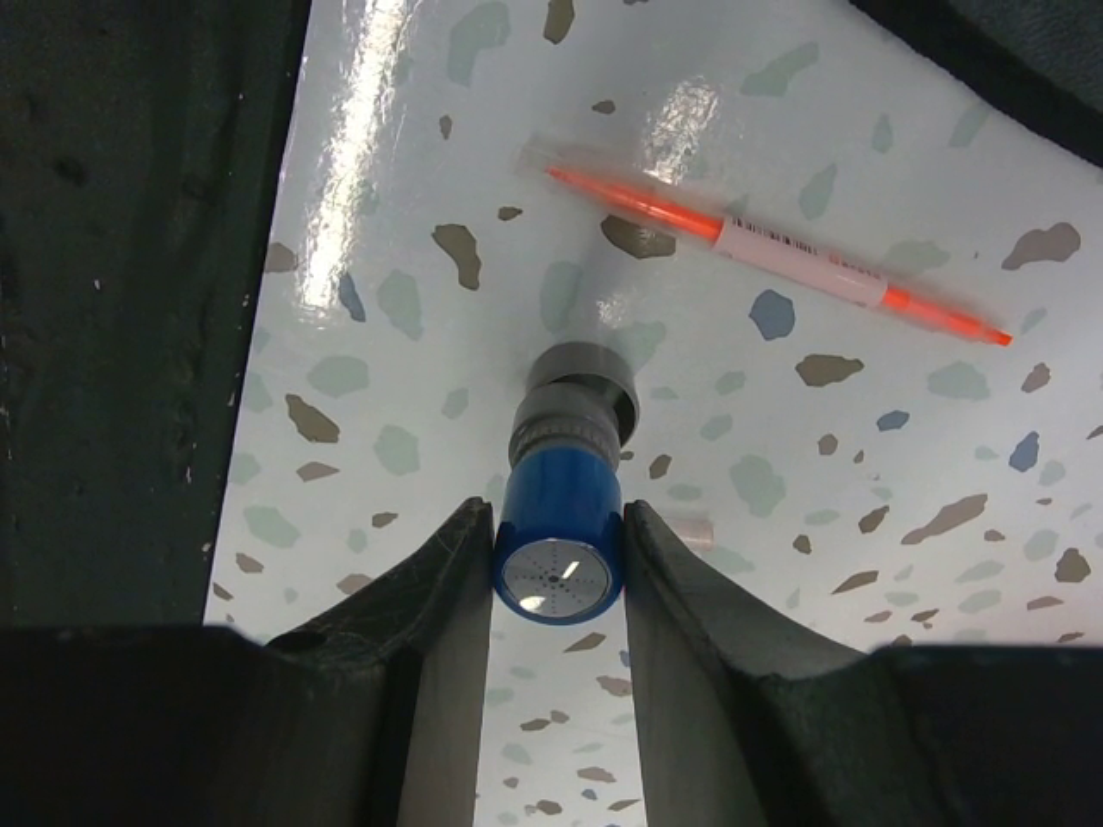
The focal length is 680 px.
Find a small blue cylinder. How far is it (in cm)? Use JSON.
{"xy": [564, 490], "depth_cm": 13.5}
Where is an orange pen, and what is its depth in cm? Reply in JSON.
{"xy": [764, 248], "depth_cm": 17.1}
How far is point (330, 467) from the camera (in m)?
0.220
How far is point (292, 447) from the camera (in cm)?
21.5
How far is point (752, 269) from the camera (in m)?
0.183
